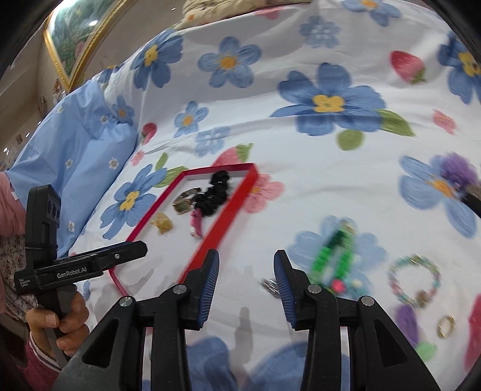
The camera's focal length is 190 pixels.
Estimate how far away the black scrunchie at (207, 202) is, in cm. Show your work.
Physical size ≈ 7.5 cm
Edges: (200, 210), (229, 176)
Apparent size = √((229 - 200)² + (210 - 176)²) = 45 px
Depth = focal length × physical size / apparent size = 190 × 7.5 / 45 = 31.7 cm
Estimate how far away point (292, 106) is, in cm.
40.6
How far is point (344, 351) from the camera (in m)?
0.106
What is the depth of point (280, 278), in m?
0.098
